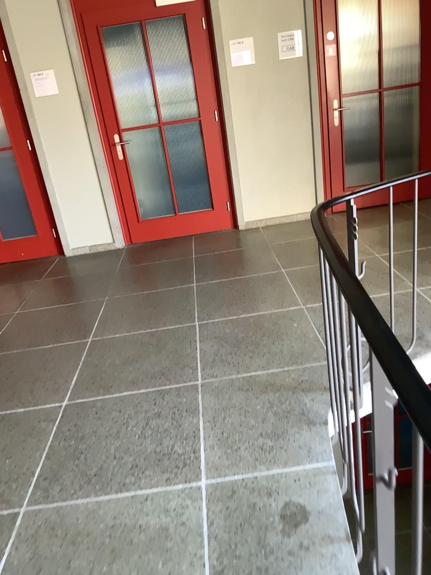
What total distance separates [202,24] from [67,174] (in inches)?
72.0

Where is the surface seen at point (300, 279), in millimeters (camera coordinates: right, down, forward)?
(615, -62, 3535)

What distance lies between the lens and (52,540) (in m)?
1.69

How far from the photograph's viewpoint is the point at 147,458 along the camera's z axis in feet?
6.58

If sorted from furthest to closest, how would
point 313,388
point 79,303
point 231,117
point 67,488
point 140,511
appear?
1. point 231,117
2. point 79,303
3. point 313,388
4. point 67,488
5. point 140,511

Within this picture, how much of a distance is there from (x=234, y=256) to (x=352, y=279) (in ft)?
9.45

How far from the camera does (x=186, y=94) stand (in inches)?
178

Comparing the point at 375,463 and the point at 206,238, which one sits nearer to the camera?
the point at 375,463

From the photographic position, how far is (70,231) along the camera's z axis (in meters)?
4.84

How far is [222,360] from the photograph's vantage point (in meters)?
2.64

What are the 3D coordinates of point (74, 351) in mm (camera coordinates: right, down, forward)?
(-861, 393, 2974)

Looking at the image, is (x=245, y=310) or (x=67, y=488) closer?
(x=67, y=488)

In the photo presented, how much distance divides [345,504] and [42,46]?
4330 mm

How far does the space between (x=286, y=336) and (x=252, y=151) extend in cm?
245

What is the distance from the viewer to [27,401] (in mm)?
2529

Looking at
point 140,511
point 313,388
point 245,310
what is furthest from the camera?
point 245,310

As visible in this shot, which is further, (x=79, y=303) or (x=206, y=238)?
(x=206, y=238)

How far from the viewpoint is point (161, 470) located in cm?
193

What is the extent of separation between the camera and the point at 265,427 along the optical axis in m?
2.09

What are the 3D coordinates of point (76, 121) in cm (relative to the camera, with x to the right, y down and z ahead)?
(-128, -153, 448)

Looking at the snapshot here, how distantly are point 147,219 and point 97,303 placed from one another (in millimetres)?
1594

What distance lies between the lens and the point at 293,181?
4785 millimetres

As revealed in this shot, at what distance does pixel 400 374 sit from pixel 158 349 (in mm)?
2138
